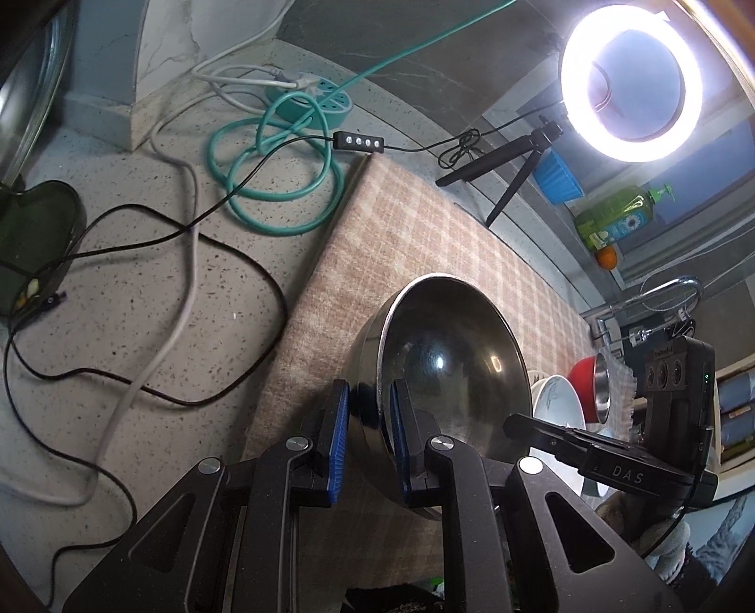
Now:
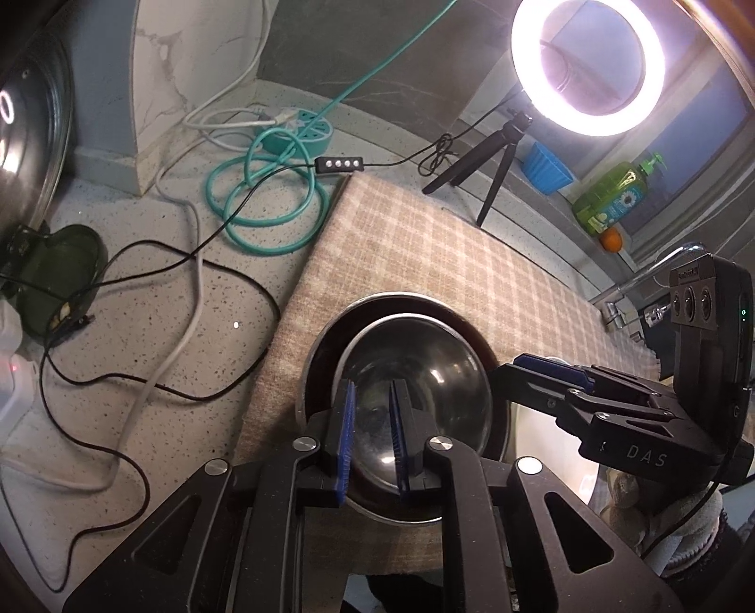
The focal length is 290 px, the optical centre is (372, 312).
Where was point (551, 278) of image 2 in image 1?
[549, 289]
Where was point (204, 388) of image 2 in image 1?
[195, 391]
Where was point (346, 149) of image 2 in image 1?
[363, 126]
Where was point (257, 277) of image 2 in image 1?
[261, 259]
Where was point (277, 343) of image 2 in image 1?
[287, 345]
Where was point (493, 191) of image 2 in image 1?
[508, 195]
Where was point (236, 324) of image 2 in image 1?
[235, 315]
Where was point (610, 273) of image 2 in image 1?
[601, 289]
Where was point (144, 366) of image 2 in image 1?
[124, 360]
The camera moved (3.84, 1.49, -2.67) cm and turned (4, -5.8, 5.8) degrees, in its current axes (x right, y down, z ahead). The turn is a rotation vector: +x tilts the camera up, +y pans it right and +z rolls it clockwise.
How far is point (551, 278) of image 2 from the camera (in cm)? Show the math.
Same point in image 1: (549, 289)
Lens distortion: too large to triangulate
Depth by eye ≈ 43.4 cm
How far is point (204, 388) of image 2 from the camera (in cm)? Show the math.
Same point in image 1: (195, 391)
Lens distortion: too large to triangulate
Depth by eye ≈ 19.6 cm
